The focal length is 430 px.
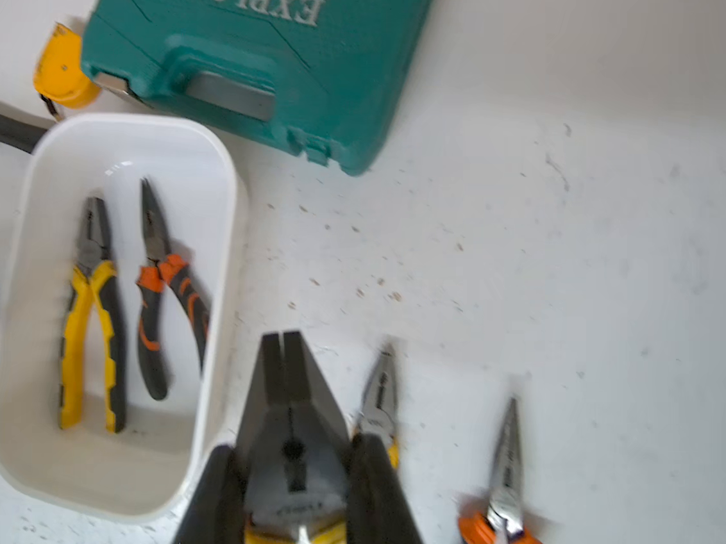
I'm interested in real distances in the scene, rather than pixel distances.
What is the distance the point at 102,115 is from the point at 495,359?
0.31 meters

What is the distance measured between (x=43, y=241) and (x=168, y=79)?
15.4cm

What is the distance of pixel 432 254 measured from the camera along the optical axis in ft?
1.07

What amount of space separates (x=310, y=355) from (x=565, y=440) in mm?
277

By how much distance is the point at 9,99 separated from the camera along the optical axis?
335 millimetres

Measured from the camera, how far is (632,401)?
12.61 inches

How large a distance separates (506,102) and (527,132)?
2.5cm

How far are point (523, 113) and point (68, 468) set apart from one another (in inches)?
15.75

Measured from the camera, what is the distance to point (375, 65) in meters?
0.27

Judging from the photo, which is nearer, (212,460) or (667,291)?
(212,460)

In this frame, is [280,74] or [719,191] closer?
[280,74]

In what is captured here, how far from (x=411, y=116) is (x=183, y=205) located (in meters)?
0.19

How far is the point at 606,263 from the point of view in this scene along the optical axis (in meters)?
0.32

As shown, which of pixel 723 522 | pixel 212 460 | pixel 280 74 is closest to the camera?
pixel 212 460

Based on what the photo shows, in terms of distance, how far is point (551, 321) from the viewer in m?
0.32

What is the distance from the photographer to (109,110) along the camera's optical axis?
0.33 m

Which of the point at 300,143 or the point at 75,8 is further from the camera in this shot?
the point at 75,8

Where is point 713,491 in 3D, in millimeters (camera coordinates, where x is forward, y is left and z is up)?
(318, -206, -121)

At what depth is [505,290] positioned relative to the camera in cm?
32.3

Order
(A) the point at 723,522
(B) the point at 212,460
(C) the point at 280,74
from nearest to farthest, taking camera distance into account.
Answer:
(B) the point at 212,460 < (C) the point at 280,74 < (A) the point at 723,522

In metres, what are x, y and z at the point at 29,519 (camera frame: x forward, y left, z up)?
(0.326, 0.270, -0.187)

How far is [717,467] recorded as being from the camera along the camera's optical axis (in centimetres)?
31.9

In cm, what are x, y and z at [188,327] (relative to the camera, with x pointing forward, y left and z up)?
(32.5, 13.7, -4.1)
